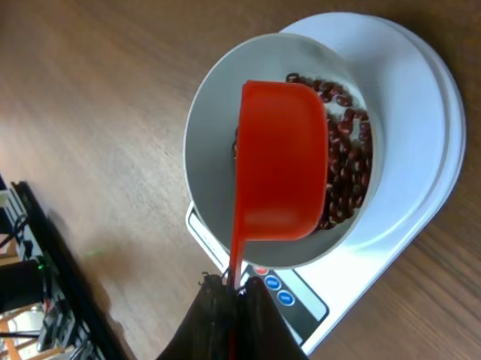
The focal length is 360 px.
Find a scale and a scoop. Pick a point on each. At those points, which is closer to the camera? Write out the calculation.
Scale: pixel (399, 69), depth ~ 18.5 cm
Scoop: pixel (281, 156), depth ~ 9.9 cm
Depths: 9.9 < 18.5
Answer: scoop
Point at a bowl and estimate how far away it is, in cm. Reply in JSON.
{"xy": [273, 54], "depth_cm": 19.9}
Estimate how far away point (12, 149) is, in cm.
66.4
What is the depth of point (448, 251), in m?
0.207
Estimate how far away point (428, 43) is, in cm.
21.2
